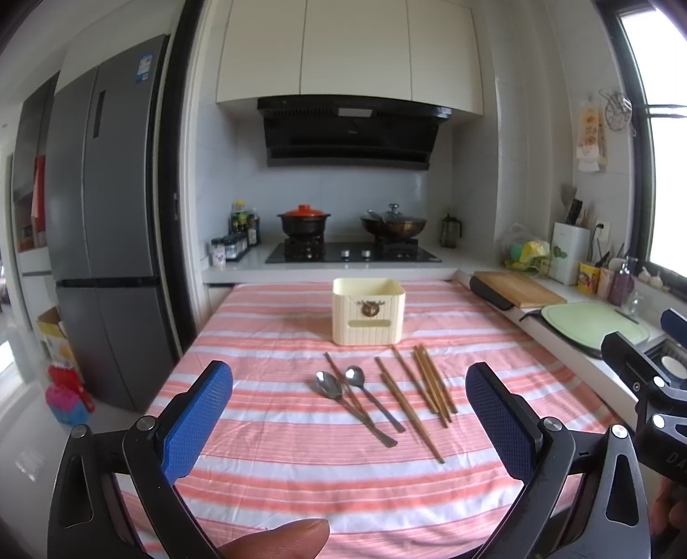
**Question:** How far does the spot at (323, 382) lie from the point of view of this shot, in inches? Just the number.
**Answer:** 19.3

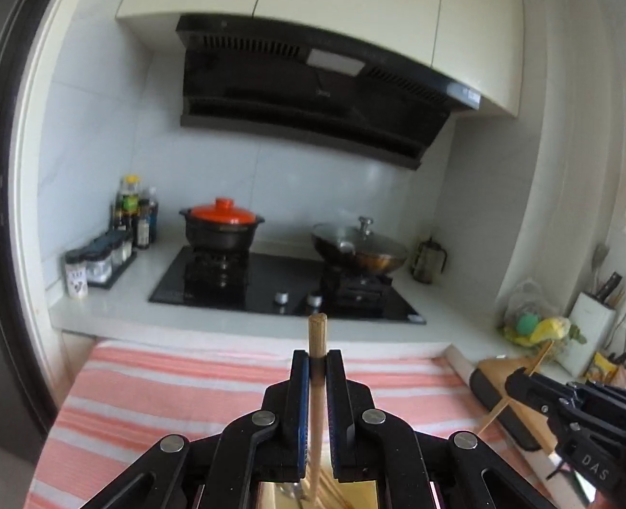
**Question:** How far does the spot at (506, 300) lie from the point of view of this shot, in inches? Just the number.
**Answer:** 33.2

